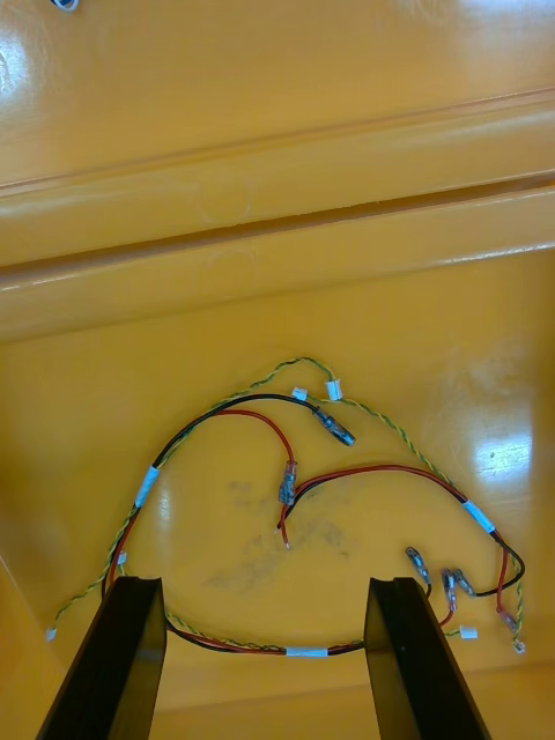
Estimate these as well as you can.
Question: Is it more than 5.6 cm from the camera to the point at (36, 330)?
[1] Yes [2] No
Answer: 1

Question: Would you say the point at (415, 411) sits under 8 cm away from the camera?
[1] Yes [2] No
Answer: 2

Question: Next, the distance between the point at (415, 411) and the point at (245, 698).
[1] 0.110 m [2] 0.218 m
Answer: 2

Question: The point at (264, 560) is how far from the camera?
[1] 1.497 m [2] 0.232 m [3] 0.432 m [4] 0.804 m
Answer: 2

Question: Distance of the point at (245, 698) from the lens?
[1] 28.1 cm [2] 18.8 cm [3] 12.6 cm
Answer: 1

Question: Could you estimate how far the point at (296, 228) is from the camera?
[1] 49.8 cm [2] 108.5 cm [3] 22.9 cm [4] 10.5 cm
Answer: 4

